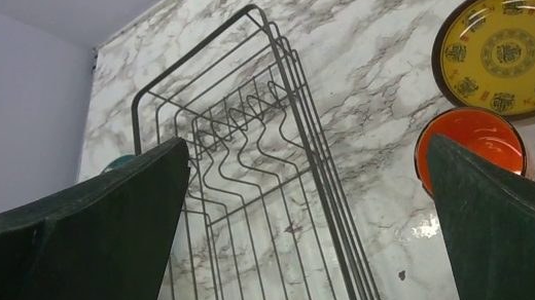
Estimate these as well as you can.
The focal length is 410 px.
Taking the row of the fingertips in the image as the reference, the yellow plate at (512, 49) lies above it.
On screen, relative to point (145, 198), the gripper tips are higher.
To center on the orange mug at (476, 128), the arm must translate right.
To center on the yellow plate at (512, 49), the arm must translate right.
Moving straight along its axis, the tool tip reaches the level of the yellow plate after 9 in.
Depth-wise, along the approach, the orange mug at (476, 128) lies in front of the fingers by 5 in.
